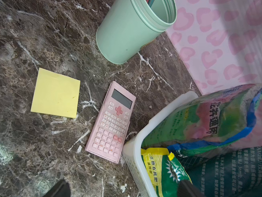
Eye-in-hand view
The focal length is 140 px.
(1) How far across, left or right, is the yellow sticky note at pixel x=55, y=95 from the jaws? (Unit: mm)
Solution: Roughly 127 mm to the left for the yellow sticky note at pixel x=55, y=95.
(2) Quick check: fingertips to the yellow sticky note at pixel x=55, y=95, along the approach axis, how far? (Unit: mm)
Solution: The yellow sticky note at pixel x=55, y=95: 177 mm.
